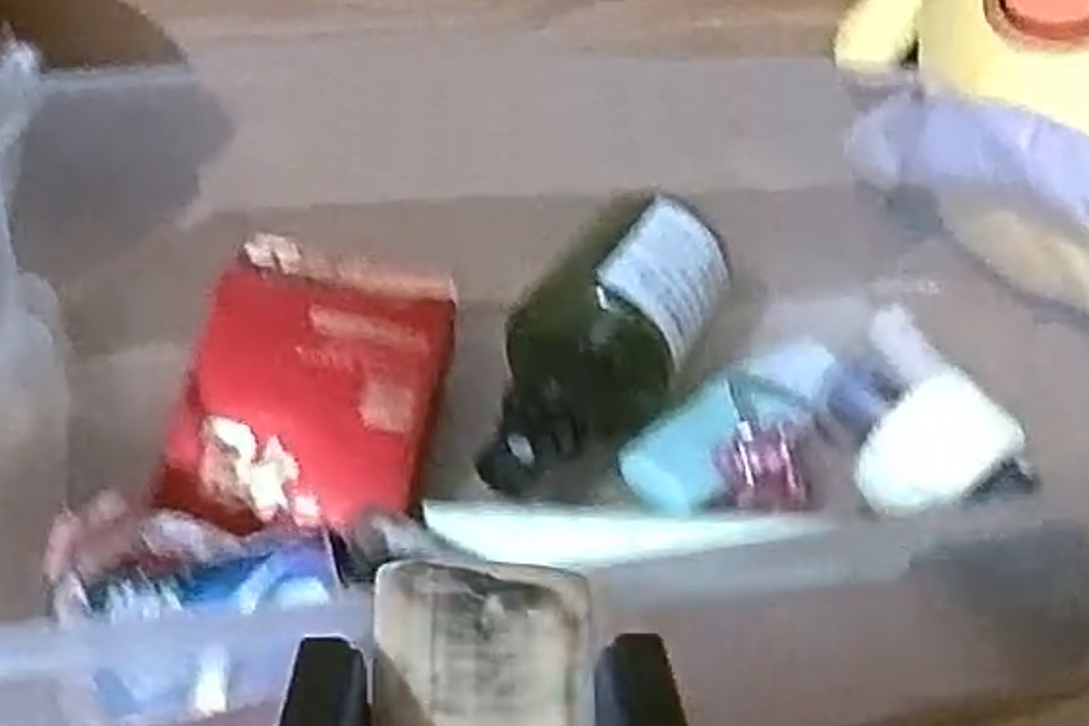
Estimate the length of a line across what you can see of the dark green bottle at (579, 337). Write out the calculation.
True size ≈ 4.1 cm
Endpoints: (528, 293), (661, 410)
Size in pixels = √((661 - 528)² + (410 - 293)²) = 177 px
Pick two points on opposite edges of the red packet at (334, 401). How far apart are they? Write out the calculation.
True size ≈ 5.6 cm
Endpoints: (192, 365), (430, 426)
Size in pixels = √((430 - 192)² + (426 - 365)²) = 246 px
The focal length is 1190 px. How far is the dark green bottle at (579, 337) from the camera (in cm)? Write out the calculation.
Depth = focal length · true size / size in pixels = 1190 · 4.1 / 177 = 27.6 cm
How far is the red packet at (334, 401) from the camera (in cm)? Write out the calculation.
Depth = focal length · true size / size in pixels = 1190 · 5.6 / 246 = 27.1 cm
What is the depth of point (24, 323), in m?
0.271
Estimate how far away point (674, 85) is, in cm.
29.6
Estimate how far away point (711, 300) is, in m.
0.291
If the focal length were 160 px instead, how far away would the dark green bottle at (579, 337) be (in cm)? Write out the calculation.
Depth = focal length · true size / size in pixels = 160 · 4.1 / 177 = 3.7 cm
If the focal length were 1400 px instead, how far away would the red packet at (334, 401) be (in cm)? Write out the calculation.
Depth = focal length · true size / size in pixels = 1400 · 5.6 / 246 = 31.9 cm
